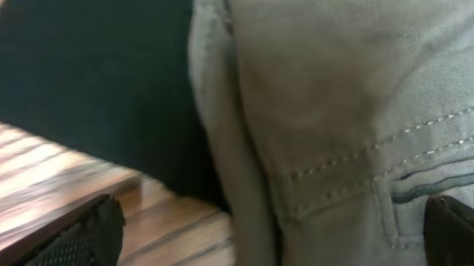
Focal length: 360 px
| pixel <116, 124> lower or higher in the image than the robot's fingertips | higher |
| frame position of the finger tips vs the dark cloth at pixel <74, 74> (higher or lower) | lower |
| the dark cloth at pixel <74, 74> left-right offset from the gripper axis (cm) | 6 to the left |
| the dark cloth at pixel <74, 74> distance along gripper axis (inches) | 1 |
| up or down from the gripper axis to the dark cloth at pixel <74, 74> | up |
